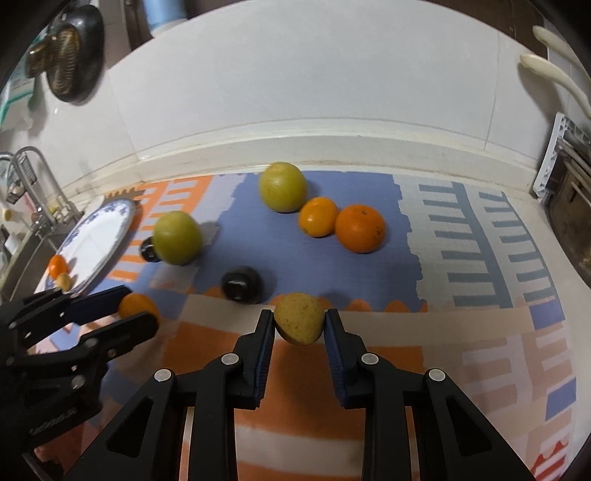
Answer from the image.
> Between the green fruit seen at x=282, y=184 and the tan speckled fruit seen at x=298, y=313, what's closest to the camera?
tan speckled fruit
> gripper aperture needed for the green fruit seen at x=282, y=184 in centimeters? Digits only.
4.5
> Would the tan speckled fruit seen at x=298, y=313 make it through a 1.2 cm-wide passage? (Y/N)
N
